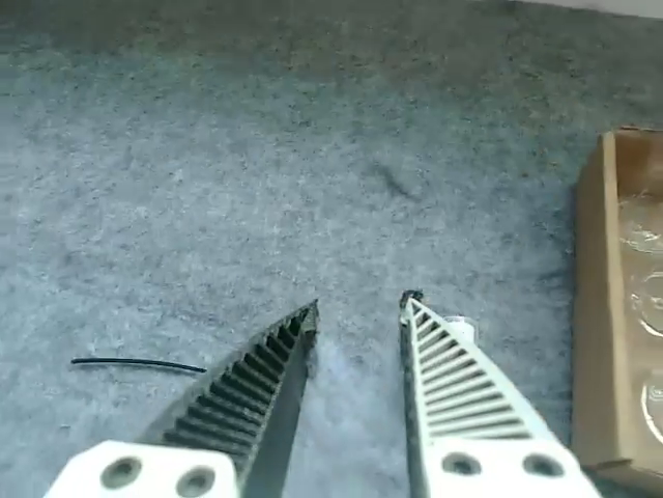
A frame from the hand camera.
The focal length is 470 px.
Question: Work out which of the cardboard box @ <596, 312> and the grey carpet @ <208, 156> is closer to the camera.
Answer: cardboard box

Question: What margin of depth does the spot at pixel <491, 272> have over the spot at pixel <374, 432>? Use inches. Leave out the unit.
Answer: 1.4

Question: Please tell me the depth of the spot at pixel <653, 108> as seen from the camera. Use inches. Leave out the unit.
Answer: 11.2

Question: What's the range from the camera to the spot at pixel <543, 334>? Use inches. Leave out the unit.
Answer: 8.6

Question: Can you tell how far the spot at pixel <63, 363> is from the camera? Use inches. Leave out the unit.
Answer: 8.7

